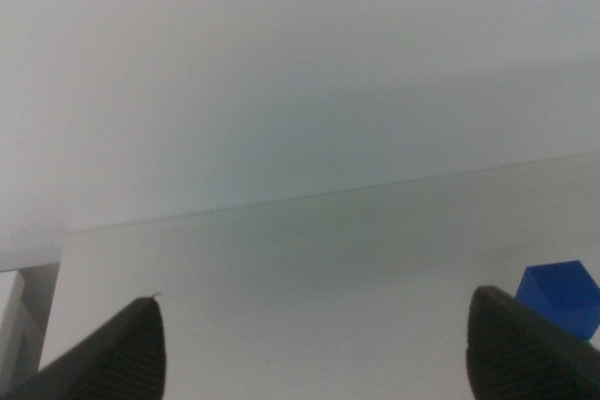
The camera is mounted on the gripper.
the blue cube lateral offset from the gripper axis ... 21.6cm to the right.
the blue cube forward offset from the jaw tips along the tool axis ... 27.0cm.
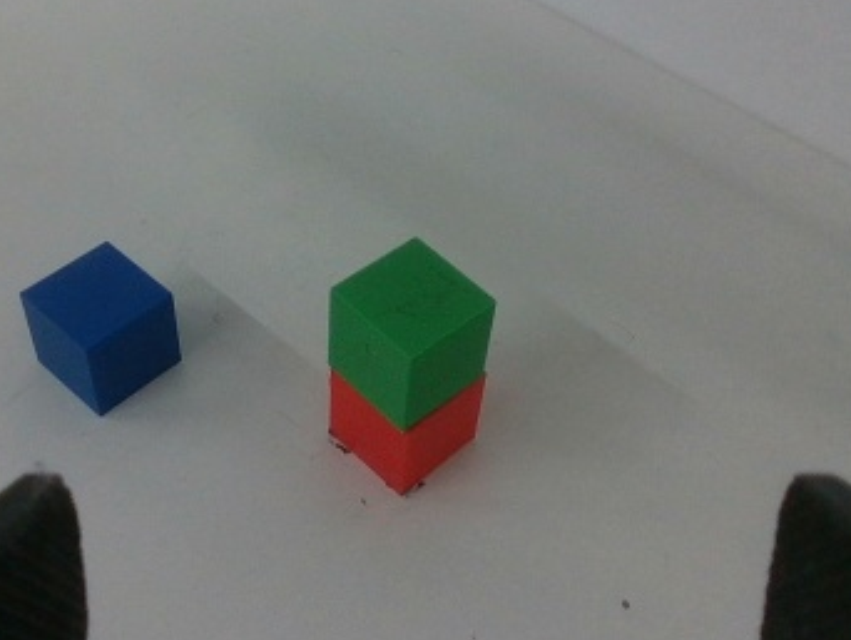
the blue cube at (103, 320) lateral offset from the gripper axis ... 12.8cm to the left.
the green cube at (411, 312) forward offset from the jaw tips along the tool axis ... 32.2cm.
